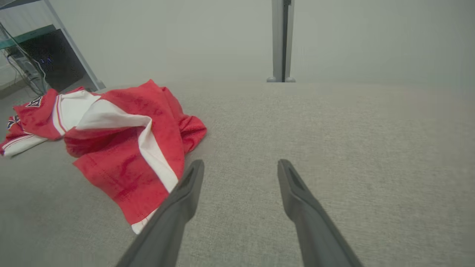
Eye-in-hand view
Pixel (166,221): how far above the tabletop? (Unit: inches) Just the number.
5.1

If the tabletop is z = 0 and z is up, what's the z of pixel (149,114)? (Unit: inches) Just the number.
2.8

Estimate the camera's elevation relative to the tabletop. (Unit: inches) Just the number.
7.6

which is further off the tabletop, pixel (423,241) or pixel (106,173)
pixel (106,173)

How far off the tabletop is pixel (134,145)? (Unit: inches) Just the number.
2.1

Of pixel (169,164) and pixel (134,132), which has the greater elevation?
pixel (134,132)

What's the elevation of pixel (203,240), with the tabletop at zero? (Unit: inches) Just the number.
0.0

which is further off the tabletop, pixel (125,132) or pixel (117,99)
pixel (117,99)

